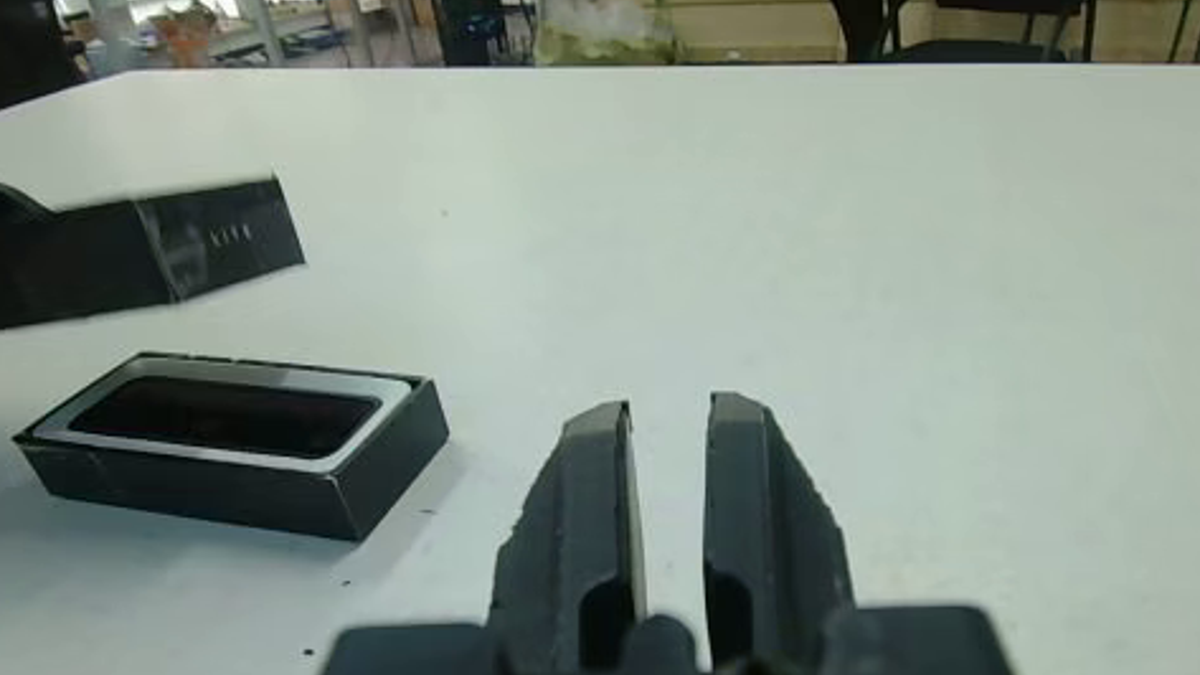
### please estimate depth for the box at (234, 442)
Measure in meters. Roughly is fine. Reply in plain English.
In camera coordinates, the box at (234, 442) has a depth of 0.20 m.

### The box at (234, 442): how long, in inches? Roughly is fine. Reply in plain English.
The estimate for the length of the box at (234, 442) is 4 in.

